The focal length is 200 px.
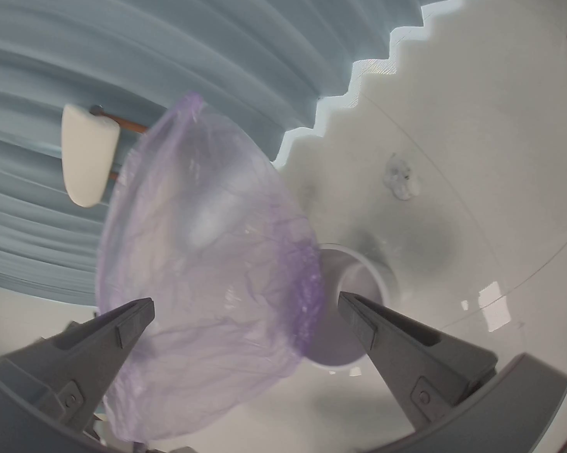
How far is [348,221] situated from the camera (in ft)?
1.993

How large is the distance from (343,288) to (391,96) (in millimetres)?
622

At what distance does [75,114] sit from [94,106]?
0.055 m

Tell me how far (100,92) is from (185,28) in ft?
1.116

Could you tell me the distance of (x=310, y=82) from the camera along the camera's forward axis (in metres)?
0.600

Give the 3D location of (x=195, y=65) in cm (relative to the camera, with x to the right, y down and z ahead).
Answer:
(-24.1, -46.2, 42.9)

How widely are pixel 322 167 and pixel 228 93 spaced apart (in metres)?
0.417

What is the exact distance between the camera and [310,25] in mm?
403

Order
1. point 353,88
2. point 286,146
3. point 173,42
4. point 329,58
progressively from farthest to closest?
point 286,146 → point 353,88 → point 329,58 → point 173,42

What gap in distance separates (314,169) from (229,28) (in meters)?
0.539

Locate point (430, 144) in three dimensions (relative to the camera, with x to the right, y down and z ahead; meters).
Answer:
(0.412, -0.208, 0.466)

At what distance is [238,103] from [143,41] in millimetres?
372

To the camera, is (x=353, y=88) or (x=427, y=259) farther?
(x=353, y=88)

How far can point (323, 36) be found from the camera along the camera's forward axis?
0.447 meters

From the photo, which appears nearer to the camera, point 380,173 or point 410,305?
point 410,305

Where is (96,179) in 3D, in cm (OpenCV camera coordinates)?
(-70.9, -16.3, 54.7)

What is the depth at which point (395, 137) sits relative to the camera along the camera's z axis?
1.754 feet

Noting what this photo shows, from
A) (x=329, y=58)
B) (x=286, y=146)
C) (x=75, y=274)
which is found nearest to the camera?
(x=329, y=58)

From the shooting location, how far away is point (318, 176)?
702 millimetres

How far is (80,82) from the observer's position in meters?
0.311

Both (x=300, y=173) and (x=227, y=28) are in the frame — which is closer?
(x=227, y=28)

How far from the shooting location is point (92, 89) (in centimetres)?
34.2

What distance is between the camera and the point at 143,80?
0.380 m
